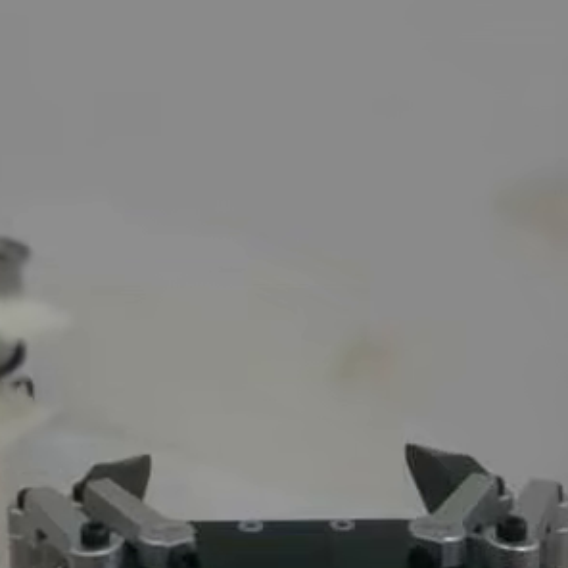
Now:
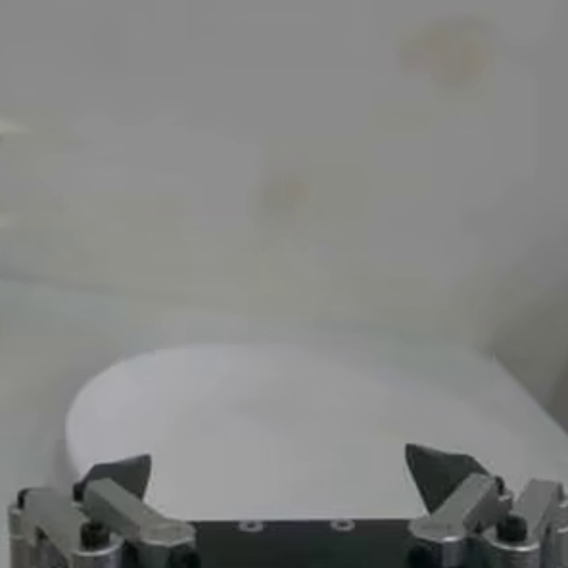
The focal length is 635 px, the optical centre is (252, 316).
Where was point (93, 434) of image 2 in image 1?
out of view
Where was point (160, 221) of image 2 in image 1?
[227, 379]
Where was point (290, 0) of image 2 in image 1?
[374, 159]
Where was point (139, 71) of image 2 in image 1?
[214, 225]
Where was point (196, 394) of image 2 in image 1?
out of view
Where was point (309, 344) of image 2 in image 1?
hidden
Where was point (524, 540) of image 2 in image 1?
on the gripper
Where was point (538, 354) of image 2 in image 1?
out of view
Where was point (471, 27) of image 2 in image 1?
out of view
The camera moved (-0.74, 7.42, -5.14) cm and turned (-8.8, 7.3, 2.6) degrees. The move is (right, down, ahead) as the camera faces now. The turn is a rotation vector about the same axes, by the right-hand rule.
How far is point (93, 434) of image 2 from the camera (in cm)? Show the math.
Match in image 1: out of view, so can't triangulate
Depth: about 38.3 cm
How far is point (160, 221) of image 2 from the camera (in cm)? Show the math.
Match in image 1: (227, 379)
Lens distortion: small
Corrected for the turn = (227, 379) rotated by (8.8, -7.3, -2.6) degrees = (146, 284)
Shift in y = 284 - 221 = 63 px
Pixels from centre = 284 - 316 = -32 px
Depth = (focal length * move down - pixels from centre * move ahead) / shift = (635 * 7.42 - (-32) * (-5.14)) / 63 = (4711.7 - 164.48) / 63 = 4547.22 / 63 = 72.2 cm
